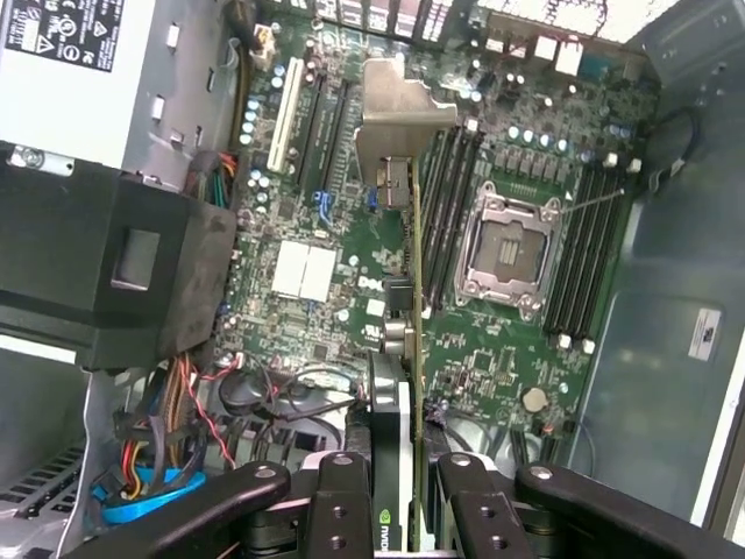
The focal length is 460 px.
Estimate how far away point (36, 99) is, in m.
0.217
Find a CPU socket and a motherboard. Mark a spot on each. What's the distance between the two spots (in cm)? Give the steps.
CPU socket: at (510, 238), depth ≈ 37.2 cm
Motherboard: at (526, 200), depth ≈ 37.2 cm
Gap across the image ≈ 3.3 cm
Depth gap = 37.2 − 37.2 = 0.0 cm
Total distance = √(gap across the image² + depth gap²) = √(3.3² + 0.0²) = 3.3 cm
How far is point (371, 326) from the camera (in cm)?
37.5
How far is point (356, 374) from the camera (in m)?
0.377
